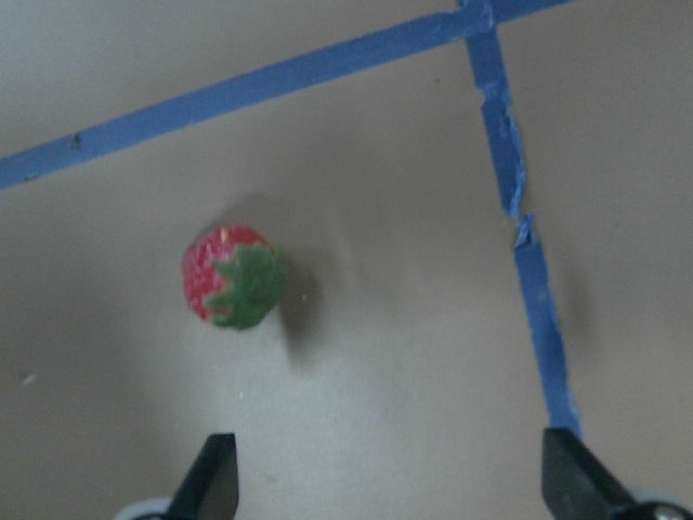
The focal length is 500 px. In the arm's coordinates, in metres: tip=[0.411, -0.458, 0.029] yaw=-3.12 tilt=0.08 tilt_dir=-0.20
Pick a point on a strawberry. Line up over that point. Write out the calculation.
Strawberry: pixel (234, 273)
Going straight down, the gripper lands at: (387, 406)
Offset right in the image ~ -0.052 m
Offset up in the image ~ 0.053 m
Image right, in the arm's axes = (cos(yaw), sin(yaw)) = (cos(-3.12), sin(-3.12)) = (-1.000, -0.022)
Image up, in the arm's axes = (-sin(yaw), cos(yaw)) = (0.022, -1.000)
Move = offset right * image right + offset up * image up = -0.052 * (-1.000, -0.022) + 0.053 * (0.022, -1.000) = (0.053, -0.052) m
Target = tip + move = (0.411, -0.458) + (0.053, -0.052) = (0.464, -0.510) m
Length of the move = sqrt(0.053**2 + (-0.052)**2) = 0.074 m
Lined up to begin with (within 0.02 m)? 0.074 >= 0.02, so no
